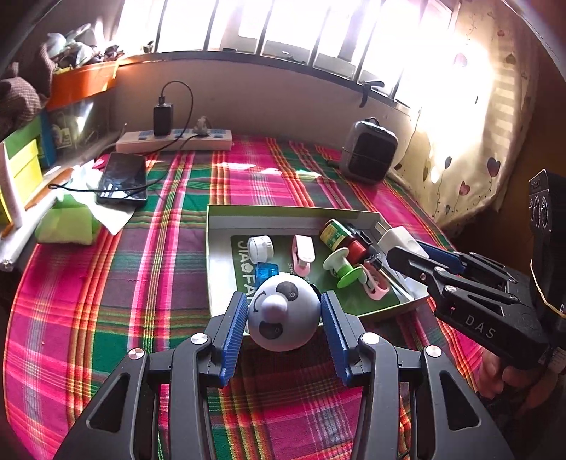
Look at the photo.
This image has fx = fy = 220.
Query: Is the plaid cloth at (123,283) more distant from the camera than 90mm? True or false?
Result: true
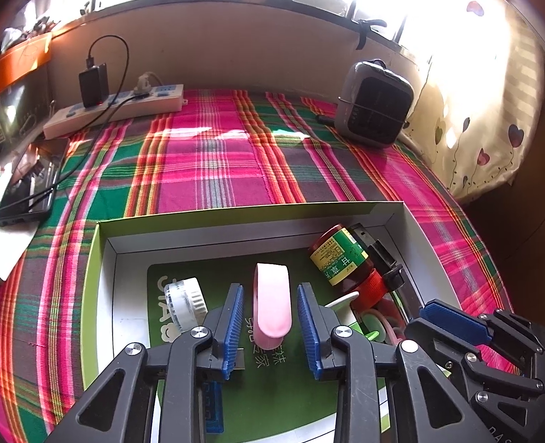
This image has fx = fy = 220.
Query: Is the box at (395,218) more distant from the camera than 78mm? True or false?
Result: true
